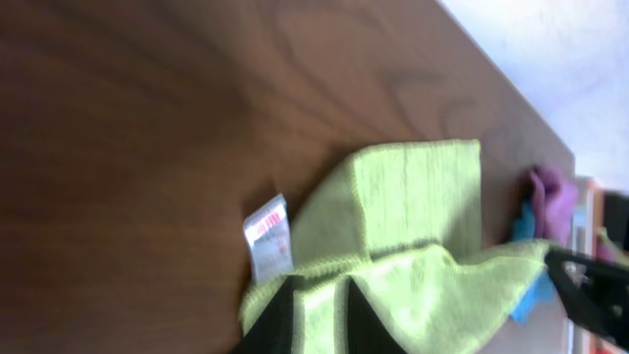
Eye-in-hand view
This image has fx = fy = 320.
The true width of the white tag at pixel 267,231 is 22 mm.
In this photo, of the cloth at pixel 387,222 and the white tag at pixel 267,231, the one closer to the camera is the white tag.
Taking depth into account, the white tag at pixel 267,231 and the cloth at pixel 387,222 are 108 mm apart.
Along its longest axis, the white tag at pixel 267,231 measures 37 mm.
